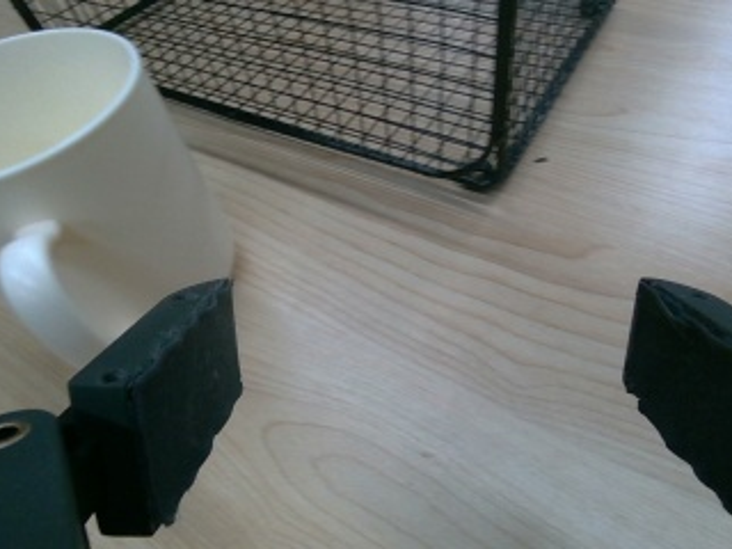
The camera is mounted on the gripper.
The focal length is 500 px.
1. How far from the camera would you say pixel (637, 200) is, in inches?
It's roughly 8.4 in from the lens.
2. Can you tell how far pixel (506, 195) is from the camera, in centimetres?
22.5 cm or so.
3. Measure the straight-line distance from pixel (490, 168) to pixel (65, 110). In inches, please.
Roughly 6.7 in.
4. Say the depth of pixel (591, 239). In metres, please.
That's 0.204 m.
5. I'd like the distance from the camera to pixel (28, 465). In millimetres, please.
The camera is 56 mm from pixel (28, 465).
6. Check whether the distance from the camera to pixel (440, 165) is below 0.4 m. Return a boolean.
True
